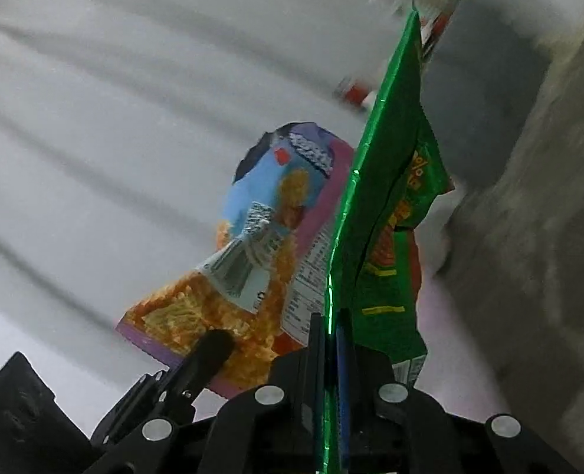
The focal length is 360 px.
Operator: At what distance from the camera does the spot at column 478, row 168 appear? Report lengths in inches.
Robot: That's 41.7in.
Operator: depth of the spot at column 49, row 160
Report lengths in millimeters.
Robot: Approximately 1228mm.
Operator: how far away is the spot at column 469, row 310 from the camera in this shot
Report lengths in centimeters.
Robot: The depth is 94.9cm.
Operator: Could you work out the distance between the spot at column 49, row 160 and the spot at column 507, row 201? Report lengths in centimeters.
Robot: About 169.1cm apart.
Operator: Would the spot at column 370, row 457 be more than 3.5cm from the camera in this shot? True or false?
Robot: True
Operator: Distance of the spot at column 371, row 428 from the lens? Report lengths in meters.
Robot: The spot at column 371, row 428 sits about 0.071m away.
